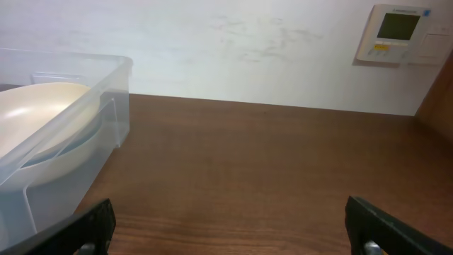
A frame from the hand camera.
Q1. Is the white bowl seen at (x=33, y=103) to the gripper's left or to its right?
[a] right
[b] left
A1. [b]

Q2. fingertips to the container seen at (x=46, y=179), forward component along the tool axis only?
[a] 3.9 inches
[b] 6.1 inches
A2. [a]

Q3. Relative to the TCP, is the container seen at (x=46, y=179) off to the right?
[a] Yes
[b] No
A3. [b]

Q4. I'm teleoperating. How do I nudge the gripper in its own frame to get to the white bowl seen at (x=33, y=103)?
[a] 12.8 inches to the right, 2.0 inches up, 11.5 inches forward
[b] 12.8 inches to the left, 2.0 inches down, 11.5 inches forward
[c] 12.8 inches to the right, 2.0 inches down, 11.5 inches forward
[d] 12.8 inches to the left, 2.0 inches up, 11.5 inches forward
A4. [b]

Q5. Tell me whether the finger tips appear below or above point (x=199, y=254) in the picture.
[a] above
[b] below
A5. [a]

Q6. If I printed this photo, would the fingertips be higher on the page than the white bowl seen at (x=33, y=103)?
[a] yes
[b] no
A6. [b]

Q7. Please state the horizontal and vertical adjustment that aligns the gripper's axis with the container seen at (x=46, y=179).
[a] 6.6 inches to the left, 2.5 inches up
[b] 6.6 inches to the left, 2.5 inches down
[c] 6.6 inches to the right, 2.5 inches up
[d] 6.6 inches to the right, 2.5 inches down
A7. [b]

